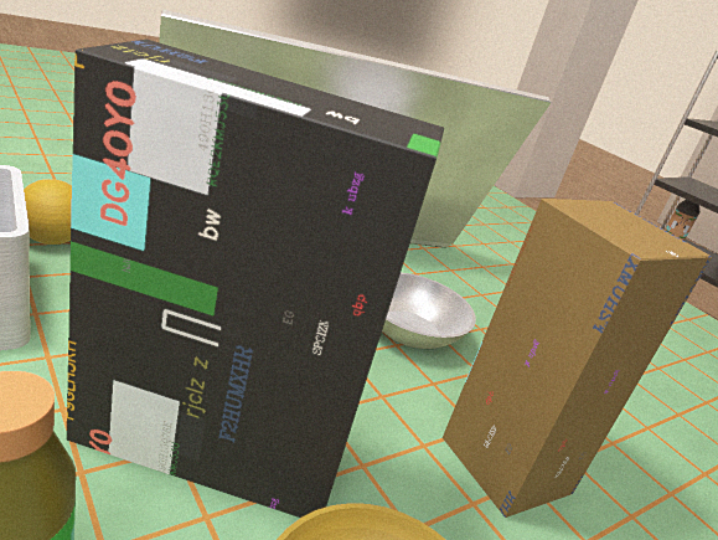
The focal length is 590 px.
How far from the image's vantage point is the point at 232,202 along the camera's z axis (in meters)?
0.263

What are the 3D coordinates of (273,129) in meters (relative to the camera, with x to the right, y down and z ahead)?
(-0.035, -0.058, 0.246)

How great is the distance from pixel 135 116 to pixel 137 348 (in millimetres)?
121

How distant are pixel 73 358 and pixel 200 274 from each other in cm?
9.7

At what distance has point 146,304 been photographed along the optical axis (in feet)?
0.969

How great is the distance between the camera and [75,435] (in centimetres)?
34.4

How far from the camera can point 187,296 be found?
0.289 m

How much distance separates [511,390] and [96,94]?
0.918 ft

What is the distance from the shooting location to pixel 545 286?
34.3 centimetres

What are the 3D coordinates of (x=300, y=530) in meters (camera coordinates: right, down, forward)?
(-0.030, 0.134, 0.305)

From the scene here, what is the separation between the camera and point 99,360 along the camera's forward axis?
0.317 m

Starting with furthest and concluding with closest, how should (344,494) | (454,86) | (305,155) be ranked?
1. (454,86)
2. (344,494)
3. (305,155)

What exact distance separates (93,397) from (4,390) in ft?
0.438

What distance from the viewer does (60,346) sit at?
1.364ft

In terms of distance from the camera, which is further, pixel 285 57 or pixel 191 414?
pixel 285 57

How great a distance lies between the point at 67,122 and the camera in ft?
2.613

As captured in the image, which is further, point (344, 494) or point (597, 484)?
point (597, 484)
